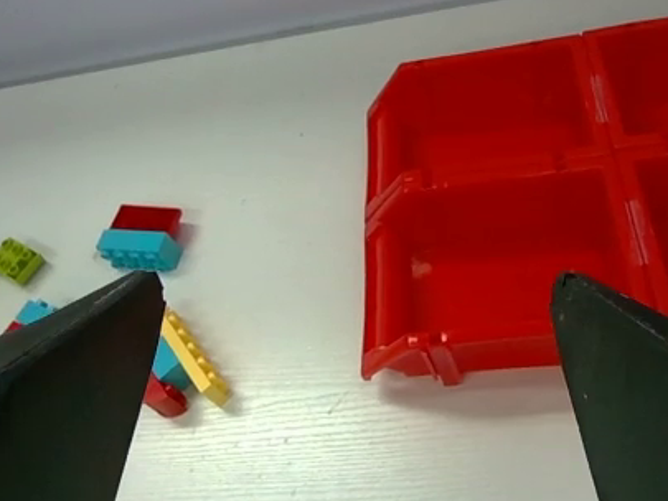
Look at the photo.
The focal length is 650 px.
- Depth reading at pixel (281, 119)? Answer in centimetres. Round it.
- 62 centimeters
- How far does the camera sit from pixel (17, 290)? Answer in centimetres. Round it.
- 60 centimeters
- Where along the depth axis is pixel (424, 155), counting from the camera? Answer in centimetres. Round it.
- 55 centimeters
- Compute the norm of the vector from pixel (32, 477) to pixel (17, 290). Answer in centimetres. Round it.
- 56 centimeters
